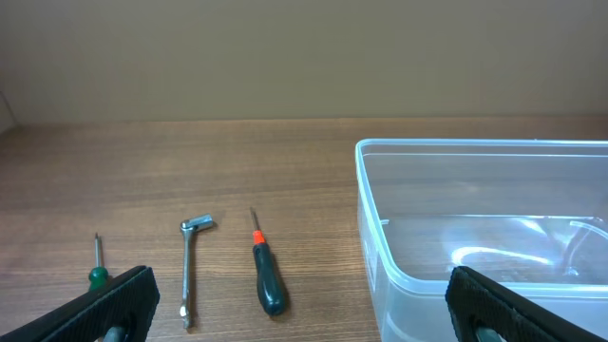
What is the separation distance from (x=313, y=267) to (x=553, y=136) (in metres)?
0.53

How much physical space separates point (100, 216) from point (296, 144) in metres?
0.30

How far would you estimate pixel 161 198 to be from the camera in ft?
1.33

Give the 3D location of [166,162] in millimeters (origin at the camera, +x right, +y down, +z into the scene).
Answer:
(-217, -14, 481)

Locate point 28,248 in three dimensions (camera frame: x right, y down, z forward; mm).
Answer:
(-299, 83, 330)

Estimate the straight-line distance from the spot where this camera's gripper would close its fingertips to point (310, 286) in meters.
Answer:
0.21

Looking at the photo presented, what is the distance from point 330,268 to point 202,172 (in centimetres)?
25.0

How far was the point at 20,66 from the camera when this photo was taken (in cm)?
55.3

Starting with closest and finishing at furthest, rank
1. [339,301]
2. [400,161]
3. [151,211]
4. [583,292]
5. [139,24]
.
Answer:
[583,292] < [339,301] < [400,161] < [151,211] < [139,24]

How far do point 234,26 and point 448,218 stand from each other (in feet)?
1.49

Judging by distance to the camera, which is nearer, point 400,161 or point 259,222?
point 400,161

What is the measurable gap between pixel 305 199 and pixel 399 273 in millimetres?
226

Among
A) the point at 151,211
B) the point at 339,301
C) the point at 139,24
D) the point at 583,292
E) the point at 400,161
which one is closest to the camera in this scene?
the point at 583,292

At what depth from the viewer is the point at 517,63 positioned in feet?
1.90

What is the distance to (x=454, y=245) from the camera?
331 millimetres

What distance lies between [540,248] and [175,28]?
0.61 meters

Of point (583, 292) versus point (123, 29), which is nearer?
point (583, 292)

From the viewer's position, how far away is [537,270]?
303mm

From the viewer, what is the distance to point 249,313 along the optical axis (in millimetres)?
267

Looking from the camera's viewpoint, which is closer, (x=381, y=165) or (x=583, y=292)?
(x=583, y=292)

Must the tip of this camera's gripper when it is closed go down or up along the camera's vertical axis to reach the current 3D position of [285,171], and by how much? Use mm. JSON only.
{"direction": "up", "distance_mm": 35}

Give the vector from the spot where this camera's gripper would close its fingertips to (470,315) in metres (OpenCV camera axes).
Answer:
(0.046, 0.005, -0.012)

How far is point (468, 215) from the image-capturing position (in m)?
0.36

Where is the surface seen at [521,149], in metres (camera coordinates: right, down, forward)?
(0.226, -0.024, 0.321)

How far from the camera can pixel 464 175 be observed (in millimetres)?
334

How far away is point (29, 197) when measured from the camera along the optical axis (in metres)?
0.41

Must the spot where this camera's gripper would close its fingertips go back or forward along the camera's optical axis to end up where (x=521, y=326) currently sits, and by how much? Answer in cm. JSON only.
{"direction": "back", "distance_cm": 3.1}
